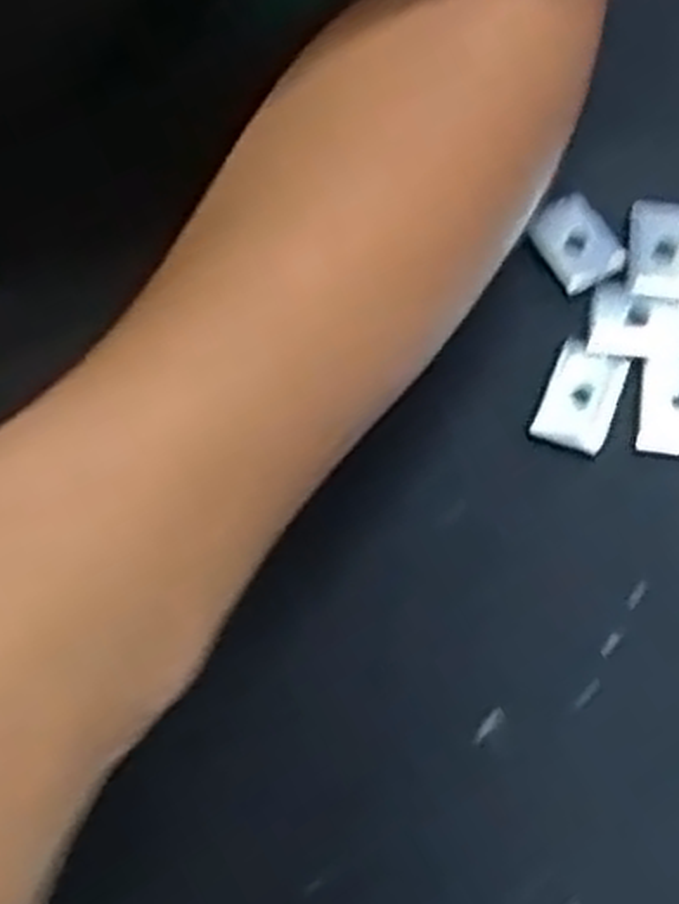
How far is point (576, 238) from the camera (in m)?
0.341
